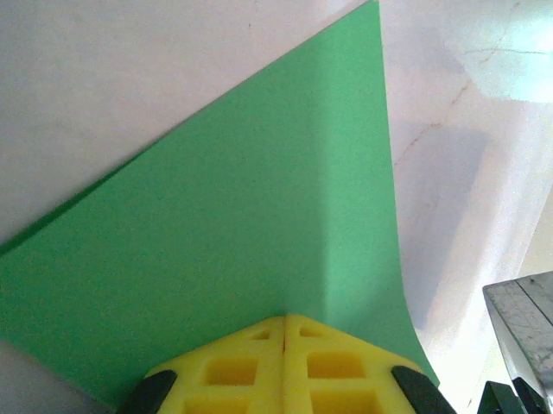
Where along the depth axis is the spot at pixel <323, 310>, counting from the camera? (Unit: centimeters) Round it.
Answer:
10 cm
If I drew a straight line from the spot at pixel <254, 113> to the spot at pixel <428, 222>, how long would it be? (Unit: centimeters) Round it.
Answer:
12 cm
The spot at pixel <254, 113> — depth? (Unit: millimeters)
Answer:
64 mm
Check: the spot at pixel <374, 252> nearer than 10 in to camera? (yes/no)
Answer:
yes
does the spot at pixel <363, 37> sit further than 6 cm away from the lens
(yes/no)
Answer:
yes
